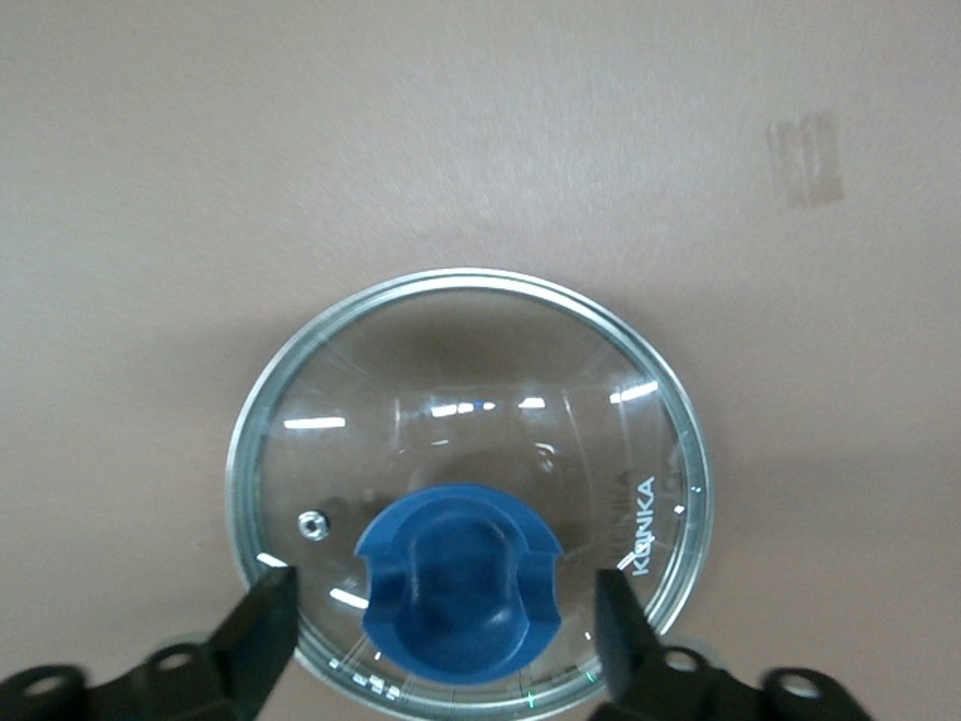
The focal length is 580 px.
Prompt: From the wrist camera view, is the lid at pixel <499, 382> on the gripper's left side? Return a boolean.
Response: False

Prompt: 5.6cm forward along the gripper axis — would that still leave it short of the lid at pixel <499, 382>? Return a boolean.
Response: False

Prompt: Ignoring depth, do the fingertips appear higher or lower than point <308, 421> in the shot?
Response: Lower

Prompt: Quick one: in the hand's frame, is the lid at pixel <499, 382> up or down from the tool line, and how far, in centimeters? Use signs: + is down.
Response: -5.4

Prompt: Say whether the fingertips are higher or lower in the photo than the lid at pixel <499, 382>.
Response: Lower

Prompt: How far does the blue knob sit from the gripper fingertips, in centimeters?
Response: 1.0

